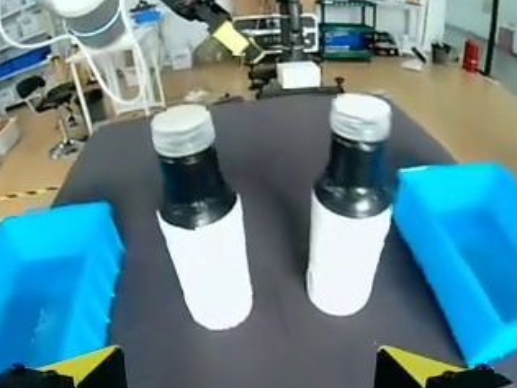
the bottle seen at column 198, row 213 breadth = 6 cm
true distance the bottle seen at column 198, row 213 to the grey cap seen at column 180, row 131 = 6 cm
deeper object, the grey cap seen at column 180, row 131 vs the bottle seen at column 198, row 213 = the bottle
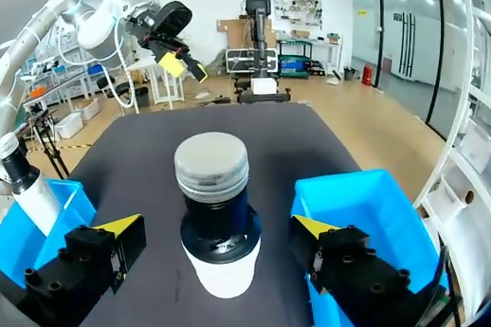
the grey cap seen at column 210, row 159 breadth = 4 cm
